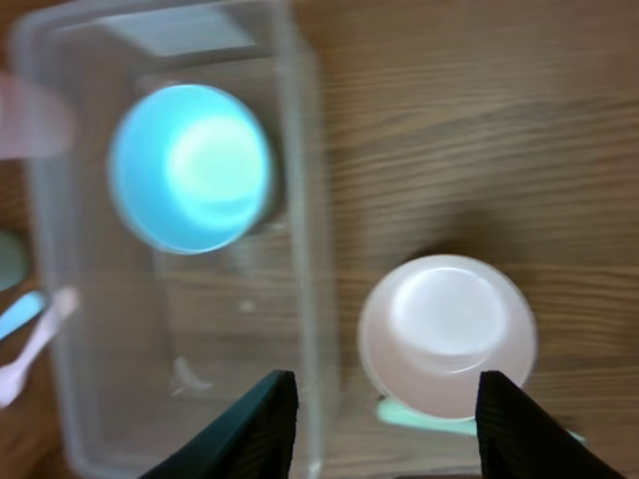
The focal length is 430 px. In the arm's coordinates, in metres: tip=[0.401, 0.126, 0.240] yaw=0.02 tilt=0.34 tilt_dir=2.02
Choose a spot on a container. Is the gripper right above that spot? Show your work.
Container: pixel (188, 323)
Where the gripper would land: (426, 244)
Offset right in the image ≈ -0.213 m
Offset up in the image ≈ -0.079 m
Image right, in the arm's axes = (cos(yaw), sin(yaw)) = (cos(0.02), sin(0.02)) = (1.000, 0.020)
Image up, in the arm's axes = (-sin(yaw), cos(yaw)) = (-0.020, 1.000)
Move = offset right × image right + offset up × image up = -0.213 × (1.000, 0.020) + (-0.079) × (-0.020, 1.000) = (-0.211, -0.083) m
Goal = tip + move = (0.401, 0.126) + (-0.211, -0.083) = (0.190, 0.043) m
Distance to move = √((-0.211)² + (-0.083)²) = 0.227 m
Lined up (within 0.02 m)? 0.227 ≥ 0.02, so no
